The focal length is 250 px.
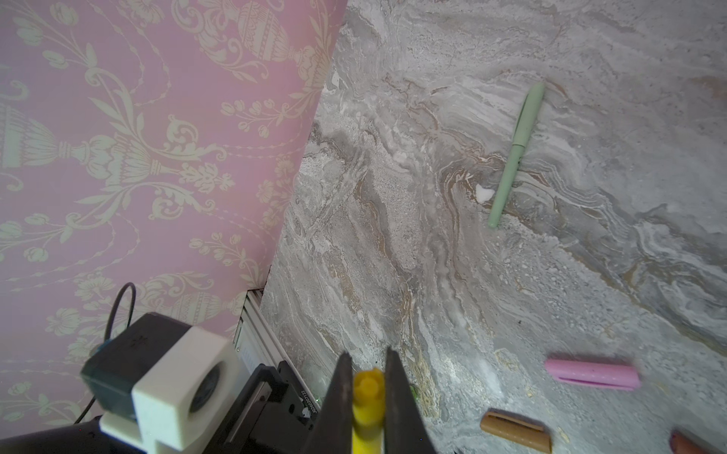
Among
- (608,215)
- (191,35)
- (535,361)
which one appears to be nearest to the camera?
(608,215)

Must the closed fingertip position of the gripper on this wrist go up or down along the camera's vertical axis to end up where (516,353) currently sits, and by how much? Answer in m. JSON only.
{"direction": "down", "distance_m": 0.070}

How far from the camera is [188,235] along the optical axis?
0.51 meters

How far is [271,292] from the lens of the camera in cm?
56.4

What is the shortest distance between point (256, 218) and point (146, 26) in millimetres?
351

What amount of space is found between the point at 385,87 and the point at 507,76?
179 millimetres

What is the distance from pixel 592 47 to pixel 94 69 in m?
0.60

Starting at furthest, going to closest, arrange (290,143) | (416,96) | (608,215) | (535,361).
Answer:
(290,143)
(416,96)
(535,361)
(608,215)

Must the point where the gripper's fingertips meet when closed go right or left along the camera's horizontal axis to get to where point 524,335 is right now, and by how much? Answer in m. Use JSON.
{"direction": "right", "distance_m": 0.153}

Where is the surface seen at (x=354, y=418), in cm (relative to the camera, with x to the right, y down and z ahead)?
(-0.3, 5.4, 7.4)

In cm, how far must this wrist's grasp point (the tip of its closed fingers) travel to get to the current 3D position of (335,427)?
3.4

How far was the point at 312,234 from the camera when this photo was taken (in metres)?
0.49

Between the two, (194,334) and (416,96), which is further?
(416,96)

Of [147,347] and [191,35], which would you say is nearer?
[147,347]

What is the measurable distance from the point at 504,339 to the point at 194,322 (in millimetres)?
635

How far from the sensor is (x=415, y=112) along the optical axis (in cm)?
35.5

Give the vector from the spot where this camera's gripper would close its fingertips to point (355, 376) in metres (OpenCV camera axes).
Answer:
(-0.002, -0.005, -0.015)

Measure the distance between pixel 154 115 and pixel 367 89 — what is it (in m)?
0.35

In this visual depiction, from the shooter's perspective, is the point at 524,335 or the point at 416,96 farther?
the point at 416,96

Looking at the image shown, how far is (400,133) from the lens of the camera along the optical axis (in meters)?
0.37

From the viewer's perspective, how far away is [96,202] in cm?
40.7

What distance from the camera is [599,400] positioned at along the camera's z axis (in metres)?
0.21

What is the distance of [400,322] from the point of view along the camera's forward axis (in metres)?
0.34

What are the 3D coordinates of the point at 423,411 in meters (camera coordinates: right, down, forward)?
(0.068, 0.213, 0.304)

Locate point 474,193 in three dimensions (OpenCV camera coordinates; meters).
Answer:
(0.123, -0.030, 0.289)

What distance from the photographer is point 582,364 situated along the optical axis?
208mm

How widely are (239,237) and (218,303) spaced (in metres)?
0.16
